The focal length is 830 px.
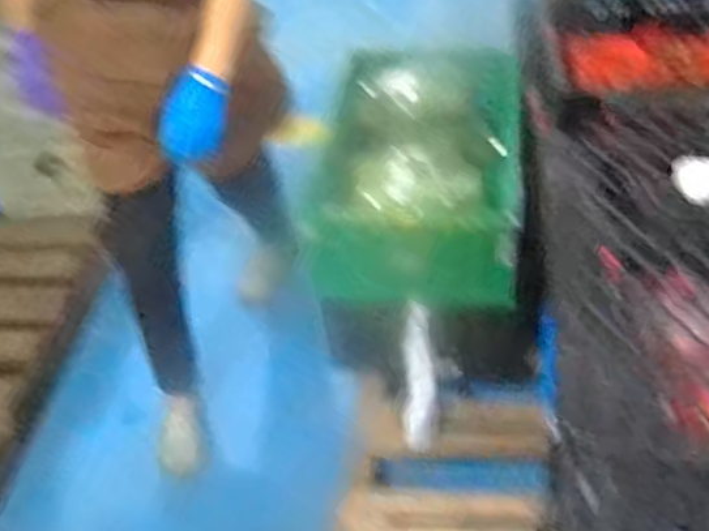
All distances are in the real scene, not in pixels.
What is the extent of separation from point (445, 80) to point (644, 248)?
1.09m

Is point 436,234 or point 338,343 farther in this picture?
point 338,343

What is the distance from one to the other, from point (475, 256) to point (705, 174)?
0.68 m

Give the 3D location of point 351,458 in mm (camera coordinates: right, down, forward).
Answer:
(-4, 383, 1671)

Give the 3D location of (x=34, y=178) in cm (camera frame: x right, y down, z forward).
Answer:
(-78.6, -21.8, 206.6)

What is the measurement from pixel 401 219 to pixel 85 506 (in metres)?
0.86

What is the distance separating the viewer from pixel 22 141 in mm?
1987

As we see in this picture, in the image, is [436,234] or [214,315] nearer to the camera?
[436,234]

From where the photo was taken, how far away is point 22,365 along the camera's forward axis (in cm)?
176.8

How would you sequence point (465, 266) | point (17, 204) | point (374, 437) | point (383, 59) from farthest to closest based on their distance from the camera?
point (17, 204)
point (383, 59)
point (374, 437)
point (465, 266)

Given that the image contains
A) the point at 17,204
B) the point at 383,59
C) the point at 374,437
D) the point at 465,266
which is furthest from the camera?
the point at 17,204

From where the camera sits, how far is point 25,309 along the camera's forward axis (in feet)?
6.36

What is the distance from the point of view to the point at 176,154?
1.27 metres

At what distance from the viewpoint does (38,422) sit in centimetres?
180.3

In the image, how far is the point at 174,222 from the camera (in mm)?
1764

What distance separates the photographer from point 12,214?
6.884 feet

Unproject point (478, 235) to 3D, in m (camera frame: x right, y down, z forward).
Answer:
(0.217, -0.053, 1.432)

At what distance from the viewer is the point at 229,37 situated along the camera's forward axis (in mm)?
1268

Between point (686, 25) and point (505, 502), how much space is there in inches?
36.95

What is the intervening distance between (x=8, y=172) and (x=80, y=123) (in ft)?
2.36

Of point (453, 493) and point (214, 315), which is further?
point (214, 315)

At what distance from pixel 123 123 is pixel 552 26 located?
792mm

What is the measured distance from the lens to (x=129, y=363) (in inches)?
72.92
